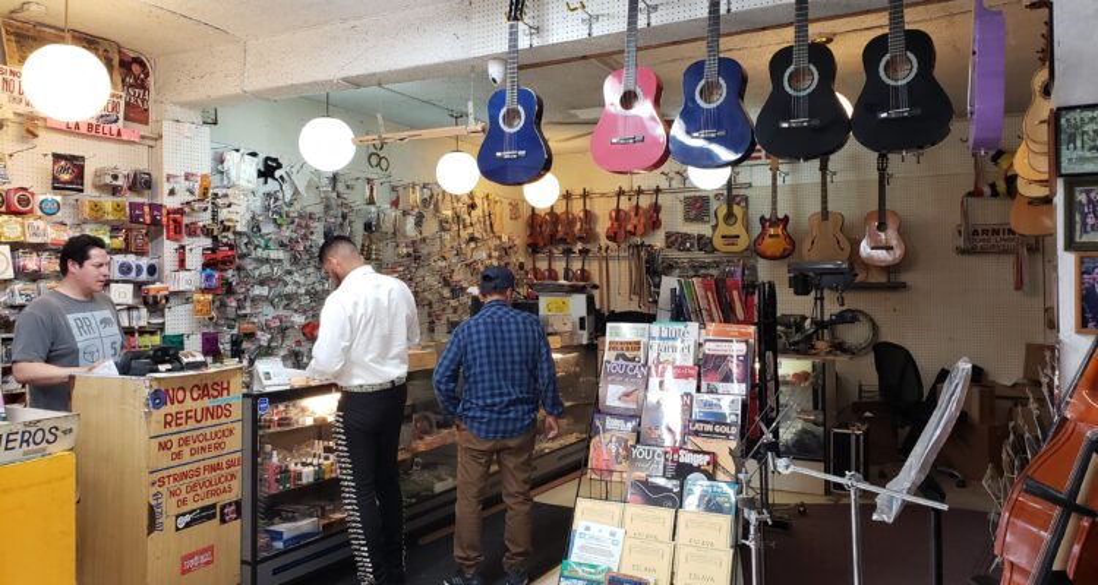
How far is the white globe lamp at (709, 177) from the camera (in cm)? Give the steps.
Edge pixels: (686, 174), (731, 174)
Actual span ≈ 35.8 cm
Span in the image = 731 - 686 = 45 px
Focal length ≈ 750 px
Distance = focal length * actual span / span in the image = 750 * 35.8 / 45 = 596.7 cm
